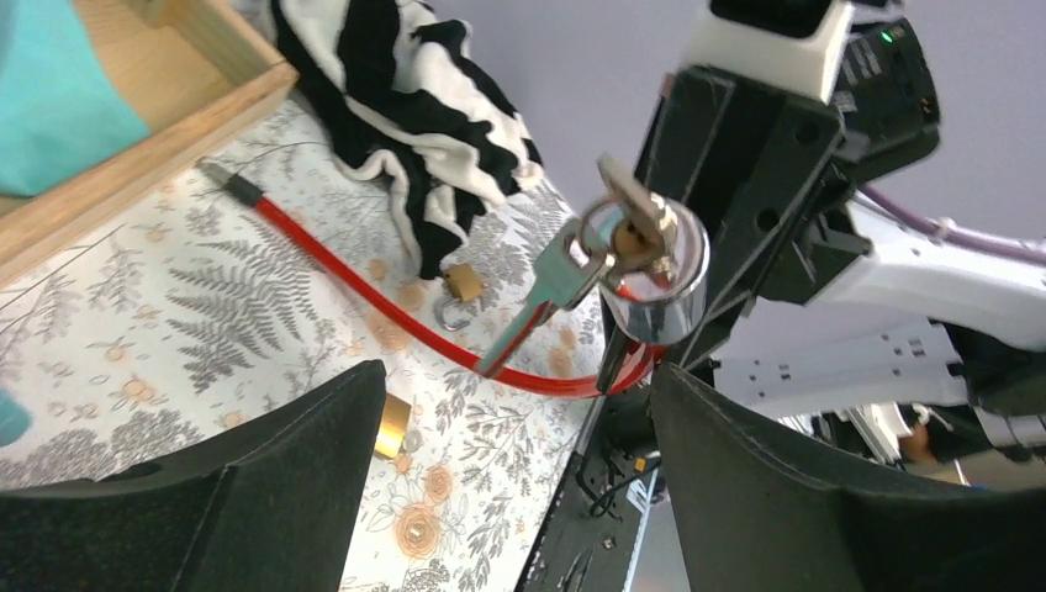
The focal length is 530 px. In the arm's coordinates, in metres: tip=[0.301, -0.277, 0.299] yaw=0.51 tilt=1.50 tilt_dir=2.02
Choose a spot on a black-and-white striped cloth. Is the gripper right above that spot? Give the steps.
Black-and-white striped cloth: pixel (420, 117)
Where the gripper would land: (517, 368)
Offset right in the image ≈ 0.045 m (measured parallel to the ground, though from here the point appears left of the landing spot)
Offset up in the image ≈ 0.347 m
Image right, in the arm's axes = (cos(yaw), sin(yaw)) = (cos(0.51), sin(0.51)) = (0.873, 0.488)
Image up, in the arm's axes = (-sin(yaw), cos(yaw)) = (-0.488, 0.873)
Move = offset right × image right + offset up × image up = 0.045 × (0.873, 0.488) + 0.347 × (-0.488, 0.873) = (-0.130, 0.325) m
New position = tip + move = (0.301, -0.277) + (-0.130, 0.325) = (0.171, 0.048) m
Length of the move = √((-0.130)² + 0.325²) = 0.350 m
Lined up (within 0.02 m)? 0.350 ≥ 0.02, so no
